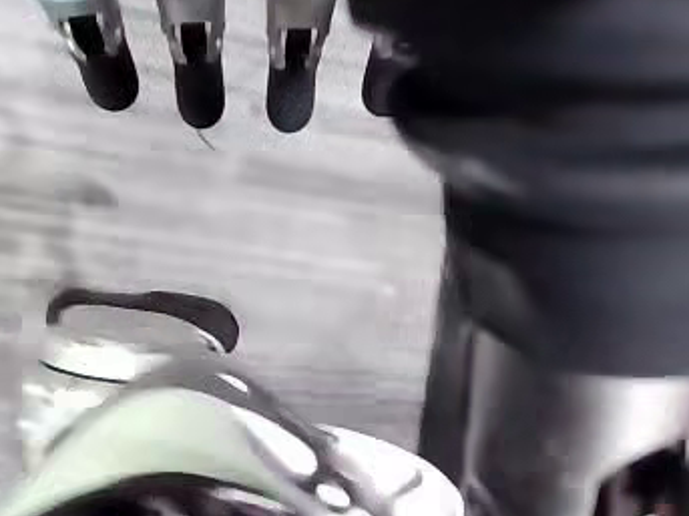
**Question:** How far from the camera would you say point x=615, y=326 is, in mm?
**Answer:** ~77 millimeters

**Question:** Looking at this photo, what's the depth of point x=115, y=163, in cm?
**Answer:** ~55.3 centimeters

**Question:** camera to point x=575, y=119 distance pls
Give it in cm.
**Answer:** ~6.4 centimeters

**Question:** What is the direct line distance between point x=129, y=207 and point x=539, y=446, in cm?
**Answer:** ~53.0 centimeters

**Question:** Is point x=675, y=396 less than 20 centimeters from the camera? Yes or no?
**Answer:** Yes

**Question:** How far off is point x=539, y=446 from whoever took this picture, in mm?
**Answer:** ~90 millimeters

